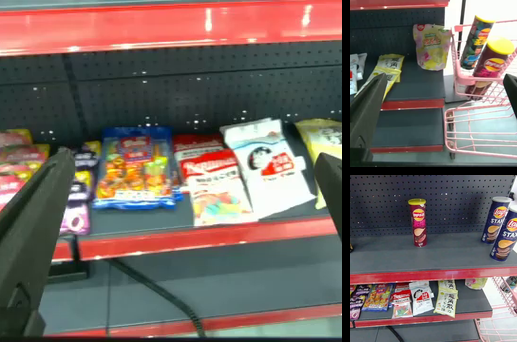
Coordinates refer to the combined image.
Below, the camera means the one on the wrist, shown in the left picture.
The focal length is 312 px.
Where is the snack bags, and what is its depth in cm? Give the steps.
Location: (136, 166)
Edges: (100, 168), (175, 168)
Span in pixels = 175 - 100 = 75 px
Physical span ≈ 16.2 cm
Distance from the camera = focal length * physical span / span in pixels = 312 * 16.2 / 75 = 67.4 cm
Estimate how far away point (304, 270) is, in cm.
95.8
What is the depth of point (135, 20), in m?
0.304
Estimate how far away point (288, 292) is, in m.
0.914
